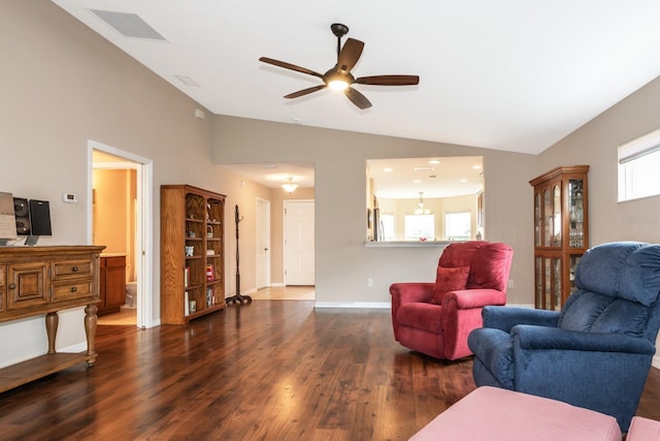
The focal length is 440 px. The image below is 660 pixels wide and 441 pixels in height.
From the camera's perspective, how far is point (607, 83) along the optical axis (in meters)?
3.49

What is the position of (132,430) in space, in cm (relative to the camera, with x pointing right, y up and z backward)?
(-110, -117, -244)

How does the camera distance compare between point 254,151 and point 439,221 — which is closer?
point 254,151

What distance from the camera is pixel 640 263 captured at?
227 cm

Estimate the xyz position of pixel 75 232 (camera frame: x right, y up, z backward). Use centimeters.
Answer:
(-243, -12, -418)

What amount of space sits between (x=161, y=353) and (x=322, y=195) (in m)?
3.54

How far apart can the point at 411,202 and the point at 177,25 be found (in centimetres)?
1222

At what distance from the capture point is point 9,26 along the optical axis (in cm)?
346

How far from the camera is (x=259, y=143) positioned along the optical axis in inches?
275

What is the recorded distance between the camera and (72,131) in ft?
13.6

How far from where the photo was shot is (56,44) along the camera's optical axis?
3930 mm

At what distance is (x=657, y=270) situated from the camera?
2207mm

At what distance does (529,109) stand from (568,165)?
3.22 feet

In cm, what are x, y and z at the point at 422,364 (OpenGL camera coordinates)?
(78, -121, -370)

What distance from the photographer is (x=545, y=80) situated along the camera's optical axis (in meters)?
3.68

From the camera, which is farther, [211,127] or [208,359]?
[211,127]

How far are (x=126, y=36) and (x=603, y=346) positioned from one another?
4.84 metres

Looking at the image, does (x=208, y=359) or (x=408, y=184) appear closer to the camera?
(x=208, y=359)

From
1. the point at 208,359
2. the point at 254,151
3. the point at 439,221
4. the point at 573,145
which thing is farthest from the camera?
the point at 439,221

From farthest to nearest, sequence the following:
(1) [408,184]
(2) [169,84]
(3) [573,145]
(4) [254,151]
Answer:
(1) [408,184]
(4) [254,151]
(2) [169,84]
(3) [573,145]

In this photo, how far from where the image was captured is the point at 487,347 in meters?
2.50

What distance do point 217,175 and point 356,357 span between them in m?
4.35

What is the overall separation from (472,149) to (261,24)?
3970mm
